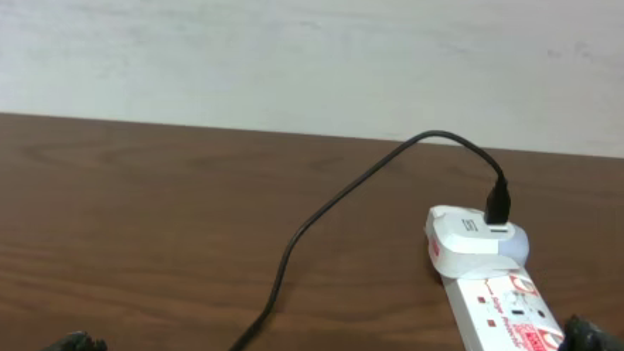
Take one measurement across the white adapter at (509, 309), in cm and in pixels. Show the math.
Actual size ≈ 6.0 cm
Edges: (459, 328), (540, 298)
Size in pixels = √((540 − 459)² + (328 − 298)²) = 86 px
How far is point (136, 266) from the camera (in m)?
0.36
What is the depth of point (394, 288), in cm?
36.3
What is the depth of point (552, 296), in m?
0.36
